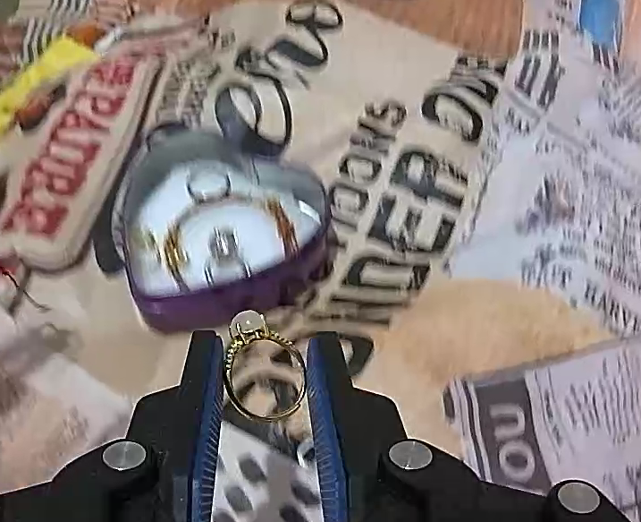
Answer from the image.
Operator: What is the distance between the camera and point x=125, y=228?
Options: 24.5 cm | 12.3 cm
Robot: 24.5 cm
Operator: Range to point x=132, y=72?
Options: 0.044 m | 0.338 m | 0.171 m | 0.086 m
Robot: 0.338 m
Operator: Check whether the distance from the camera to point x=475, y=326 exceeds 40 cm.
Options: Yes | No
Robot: No
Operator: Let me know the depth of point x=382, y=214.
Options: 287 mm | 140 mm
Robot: 287 mm
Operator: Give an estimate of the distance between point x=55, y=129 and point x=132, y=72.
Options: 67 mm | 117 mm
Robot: 67 mm
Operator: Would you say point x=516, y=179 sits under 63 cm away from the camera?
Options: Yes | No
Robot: Yes
